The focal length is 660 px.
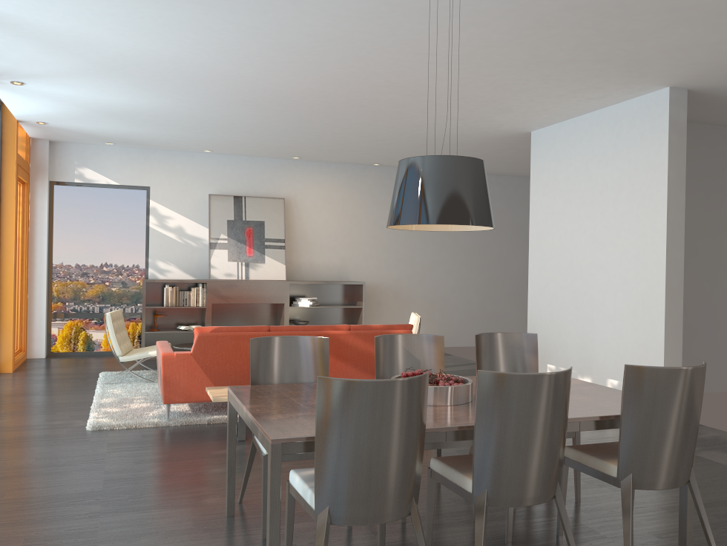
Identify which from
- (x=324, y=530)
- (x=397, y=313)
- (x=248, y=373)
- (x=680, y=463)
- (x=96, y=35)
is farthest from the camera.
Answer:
(x=397, y=313)

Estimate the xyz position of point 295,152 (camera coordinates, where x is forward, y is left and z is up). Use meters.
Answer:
(10.14, 1.05, 1.85)

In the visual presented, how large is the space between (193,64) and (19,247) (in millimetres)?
4981

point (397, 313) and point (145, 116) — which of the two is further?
point (397, 313)

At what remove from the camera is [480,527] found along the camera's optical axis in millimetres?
2760

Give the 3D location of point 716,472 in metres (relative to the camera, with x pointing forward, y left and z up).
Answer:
(4.64, -2.48, -1.40)

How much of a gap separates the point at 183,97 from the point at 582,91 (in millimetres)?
4068

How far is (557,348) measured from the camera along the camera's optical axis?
7.74 meters

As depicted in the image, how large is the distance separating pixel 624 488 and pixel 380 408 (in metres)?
1.36

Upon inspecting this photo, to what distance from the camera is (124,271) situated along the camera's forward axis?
10.0m

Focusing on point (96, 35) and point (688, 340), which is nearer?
point (96, 35)

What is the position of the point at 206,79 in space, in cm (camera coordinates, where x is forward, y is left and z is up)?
(622, 149, 184)

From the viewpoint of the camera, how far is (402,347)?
4.22m

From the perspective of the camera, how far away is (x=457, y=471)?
297 cm

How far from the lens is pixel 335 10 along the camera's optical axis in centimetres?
451

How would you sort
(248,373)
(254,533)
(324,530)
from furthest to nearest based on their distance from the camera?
(248,373) → (254,533) → (324,530)

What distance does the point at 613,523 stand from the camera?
365 cm

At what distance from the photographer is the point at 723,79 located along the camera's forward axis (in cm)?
595

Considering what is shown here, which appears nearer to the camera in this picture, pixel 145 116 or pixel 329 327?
pixel 329 327

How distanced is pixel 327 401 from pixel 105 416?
4.01 metres

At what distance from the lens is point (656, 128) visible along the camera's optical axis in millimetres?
6335

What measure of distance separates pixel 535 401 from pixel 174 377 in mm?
3727

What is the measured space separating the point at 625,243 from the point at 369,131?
3.48 meters
